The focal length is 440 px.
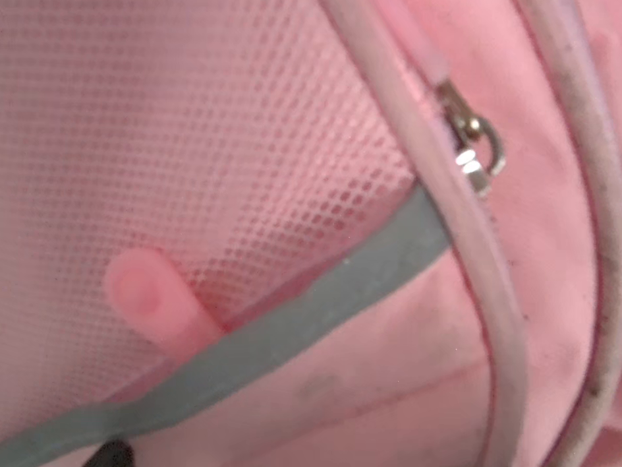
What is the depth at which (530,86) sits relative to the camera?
0.08 m

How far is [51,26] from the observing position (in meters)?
0.07

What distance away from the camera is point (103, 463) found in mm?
84

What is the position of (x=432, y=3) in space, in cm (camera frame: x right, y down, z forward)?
(1.9, -3.4, 7.0)

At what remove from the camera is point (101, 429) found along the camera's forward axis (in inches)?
3.98

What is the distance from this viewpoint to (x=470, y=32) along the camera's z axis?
2.86 inches

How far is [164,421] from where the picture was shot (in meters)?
0.10

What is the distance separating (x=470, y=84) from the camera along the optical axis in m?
0.08

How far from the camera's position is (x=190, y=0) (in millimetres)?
66

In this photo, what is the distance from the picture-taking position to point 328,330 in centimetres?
8.9

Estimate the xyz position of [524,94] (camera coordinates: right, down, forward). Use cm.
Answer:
(3.7, -2.3, 7.9)
